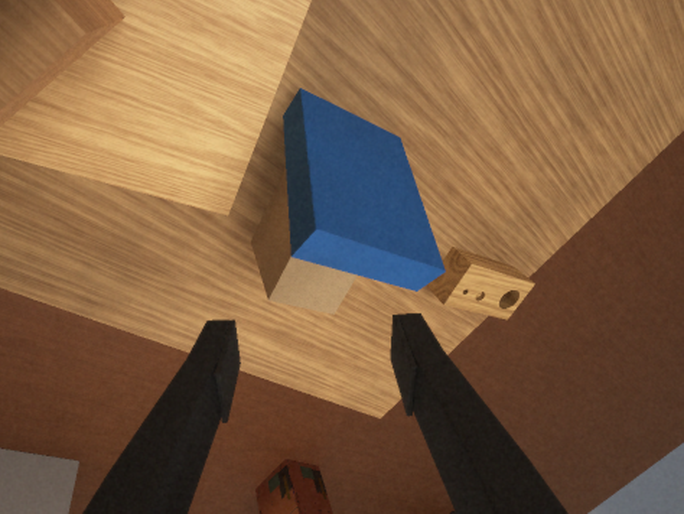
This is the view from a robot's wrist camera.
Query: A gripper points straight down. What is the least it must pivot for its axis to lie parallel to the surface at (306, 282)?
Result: Around 90 deg
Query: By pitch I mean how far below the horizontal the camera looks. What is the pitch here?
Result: Around 51 deg
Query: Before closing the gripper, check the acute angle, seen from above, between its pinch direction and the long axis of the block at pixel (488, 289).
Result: Around 27 deg
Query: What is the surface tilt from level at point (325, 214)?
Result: Around 66 deg
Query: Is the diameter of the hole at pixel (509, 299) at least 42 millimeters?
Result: No
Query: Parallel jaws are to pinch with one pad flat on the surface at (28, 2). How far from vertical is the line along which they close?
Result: Around 0 deg
